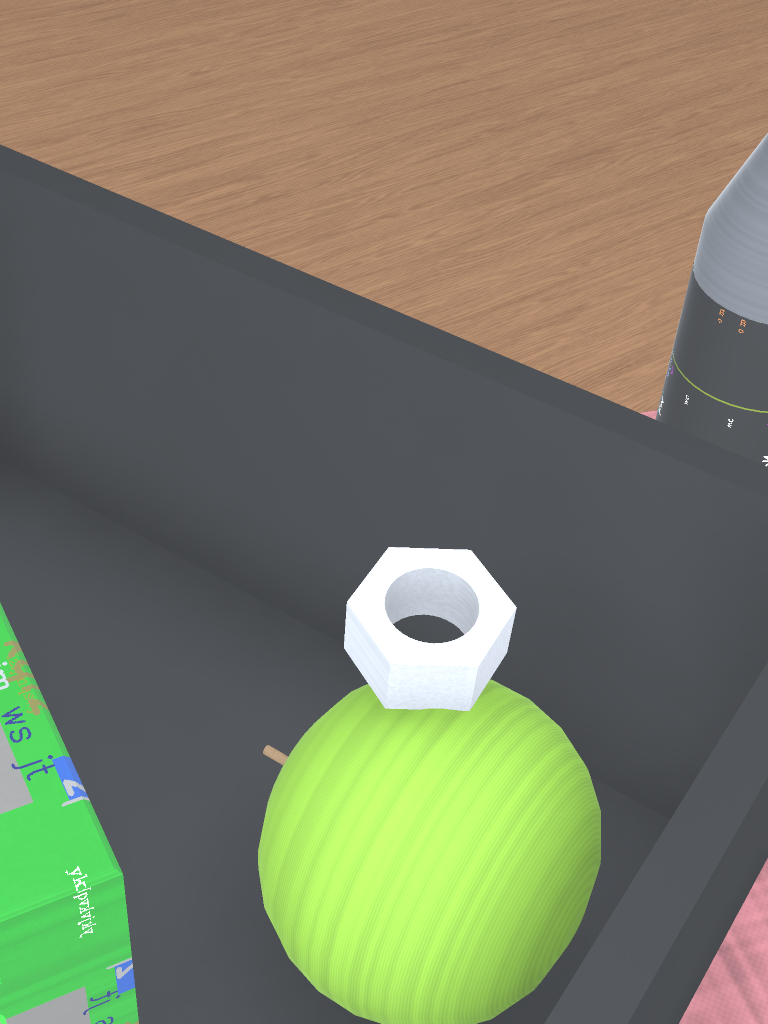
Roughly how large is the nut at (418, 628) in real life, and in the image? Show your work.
True size: about 3.6 cm
Endpoints: (345, 626), (510, 631)
Size in the image = sqrt((510 - 345)^2 + (631 - 626)^2) = 165 px
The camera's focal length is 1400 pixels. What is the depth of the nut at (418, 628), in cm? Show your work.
Distance = focal length * true size / size in the image = 1400 * 3.6 / 165 = 30.5 cm
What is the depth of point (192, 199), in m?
1.959
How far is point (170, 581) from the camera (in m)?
0.443
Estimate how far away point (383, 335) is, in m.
0.348
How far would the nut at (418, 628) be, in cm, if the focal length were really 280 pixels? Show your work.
Distance = focal length * true size / size in the image = 280 * 3.6 / 165 = 6.1 cm
